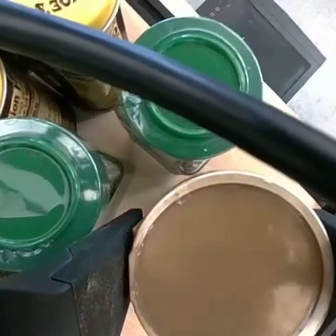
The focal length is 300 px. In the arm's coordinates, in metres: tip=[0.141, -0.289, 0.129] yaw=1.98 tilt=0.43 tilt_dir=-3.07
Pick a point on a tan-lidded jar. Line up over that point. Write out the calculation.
Tan-lidded jar: pixel (231, 257)
Spot straight below the gripper: (227, 222)
Offset right in the picture ≈ -0.004 m
Offset up in the picture ≈ -0.007 m
Picture right, in the arm's axes = (cos(yaw), sin(yaw)) = (cos(1.98), sin(1.98)) = (-0.398, 0.917)
Picture up, in the arm's axes = (-sin(yaw), cos(yaw)) = (-0.917, -0.398)
Move = offset right × picture right + offset up × picture up = -0.004 × (-0.398, 0.917) + (-0.007) × (-0.917, -0.398) = (0.008, -0.001) m
New position = tip + move = (0.141, -0.289) + (0.008, -0.001) = (0.149, -0.290) m
Length of the move = √(0.008² + (-0.001)²) = 0.008 m
Lined up to begin with (within 0.02 m)? 0.008 < 0.02, so yes
